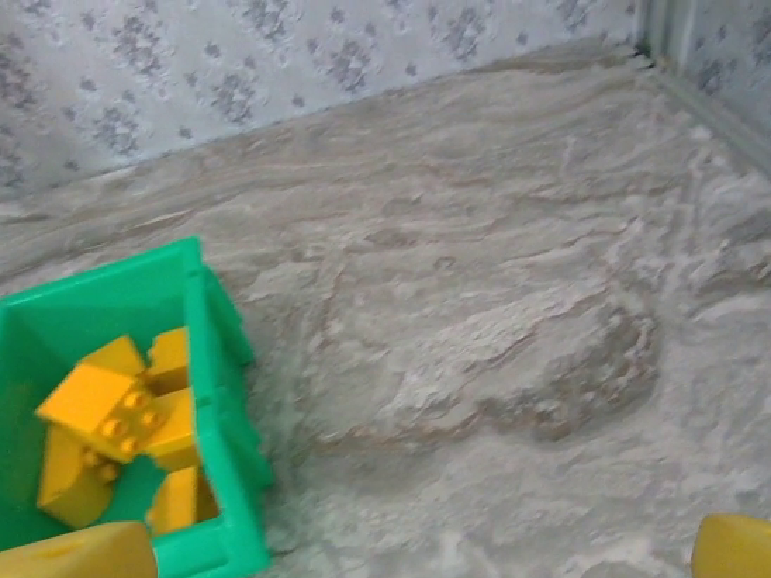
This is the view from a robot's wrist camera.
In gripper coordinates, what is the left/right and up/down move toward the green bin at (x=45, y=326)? 0.215 metres to the left; 0.056 metres down
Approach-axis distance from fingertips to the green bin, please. 0.219 metres
